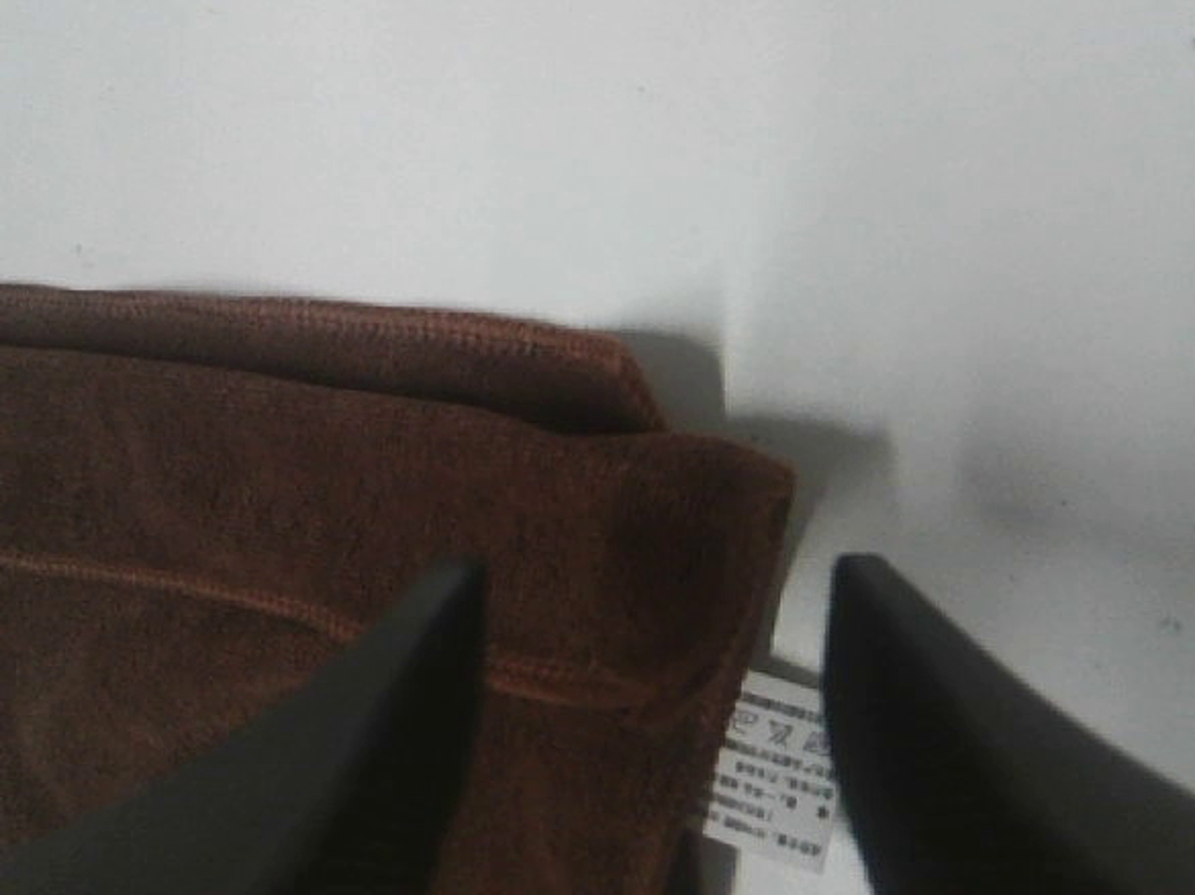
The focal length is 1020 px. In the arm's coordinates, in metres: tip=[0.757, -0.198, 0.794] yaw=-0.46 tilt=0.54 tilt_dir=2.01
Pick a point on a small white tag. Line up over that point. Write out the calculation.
Small white tag: pixel (769, 802)
Going straight down, the gripper lands at: (744, 574)
Error right in the image ≈ 0.003 m
Error up in the image ≈ -0.037 m
Image right, in the arm's axes = (cos(yaw), sin(yaw)) = (cos(-0.46), sin(-0.46)) = (0.896, -0.444)
Image up, in the arm's axes = (-sin(yaw), cos(yaw)) = (0.444, 0.896)
Move = error right × image right + error up × image up = 0.003 × (0.896, -0.444) + (-0.037) × (0.444, 0.896) = (-0.014, -0.034) m
Target = tip + move = (0.757, -0.198) + (-0.014, -0.034) = (0.743, -0.232) m
Distance to move = √((-0.014)² + (-0.034)²) = 0.037 m
Lined up already (within 0.02 m)? 0.037 ≥ 0.02, so no
